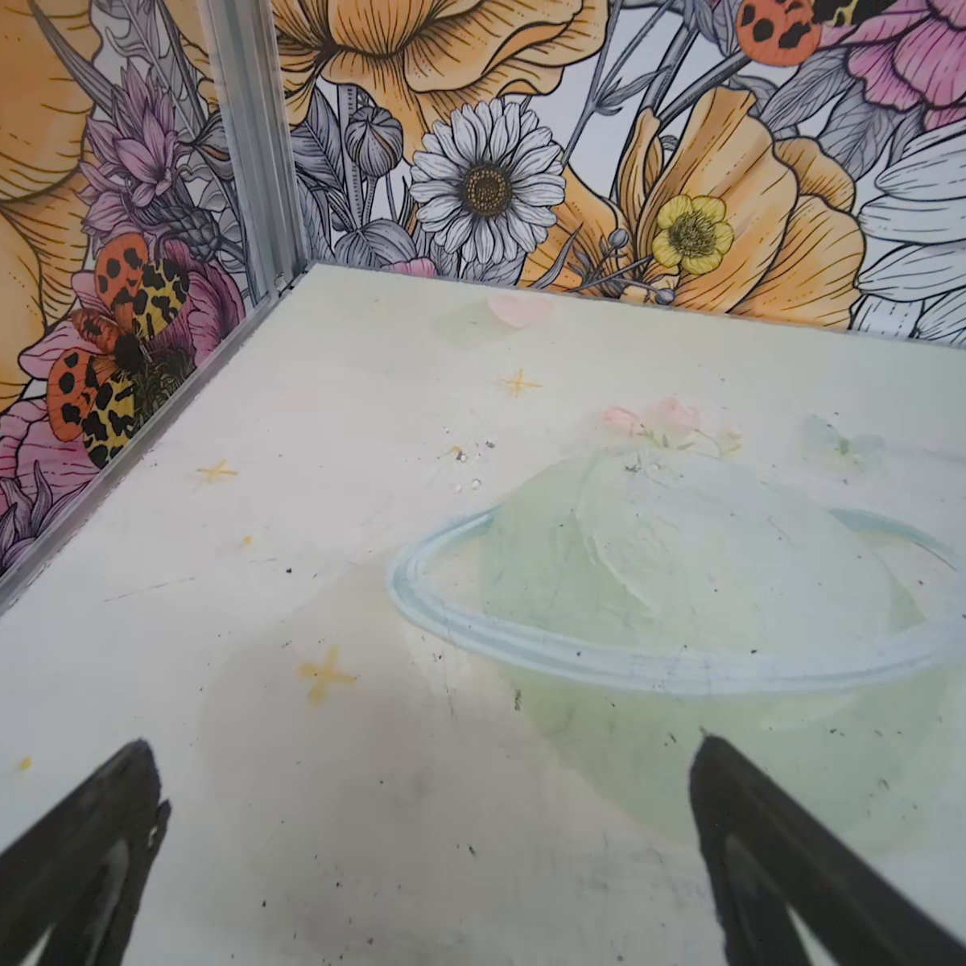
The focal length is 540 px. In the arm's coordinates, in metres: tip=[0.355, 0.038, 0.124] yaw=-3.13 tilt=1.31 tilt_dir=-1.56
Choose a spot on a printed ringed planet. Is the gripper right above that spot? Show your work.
Printed ringed planet: at (677, 602)
Spot straight below the gripper: (427, 931)
Gap right in the picture ≈ 0.116 m
Gap up in the picture ≈ 0.111 m
Picture right, in the arm's axes = (cos(yaw), sin(yaw)) = (cos(-3.13), sin(-3.13)) = (-1.000, -0.012)
Picture up, in the arm's axes = (-sin(yaw), cos(yaw)) = (0.012, -1.000)
Move = gap right × picture right + gap up × picture up = 0.116 × (-1.000, -0.012) + 0.111 × (0.012, -1.000) = (-0.115, -0.112) m
Goal = tip + move = (0.355, 0.038) + (-0.115, -0.112) = (0.240, -0.074) m
Distance to move = √((-0.115)² + (-0.112)²) = 0.161 m
Lined up (within 0.02 m)? 0.161 ≥ 0.02, so no
